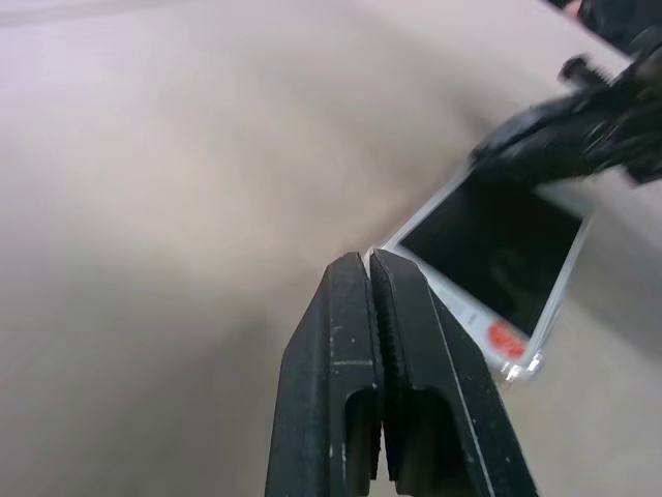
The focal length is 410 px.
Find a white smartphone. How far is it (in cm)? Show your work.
Location: (518, 274)
Edges: (448, 185), (558, 306)
Apparent span = √((558 - 448)² + (306 - 185)²) = 164 px
Real span ≈ 6.1 cm
Distance from the camera = focal length · real span / apparent span = 410 · 6.1 / 164 = 15.2 cm
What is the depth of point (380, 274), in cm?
7.9
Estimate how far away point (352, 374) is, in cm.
6.1
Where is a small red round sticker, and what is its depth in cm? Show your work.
Location: (502, 339)
Edges: (490, 325), (521, 356)
Apparent span = √((521 - 490)² + (356 - 325)²) = 44 px
Real span ≈ 1.3 cm
Distance from the camera = focal length · real span / apparent span = 410 · 1.3 / 44 = 12.1 cm
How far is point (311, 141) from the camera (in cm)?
15.8
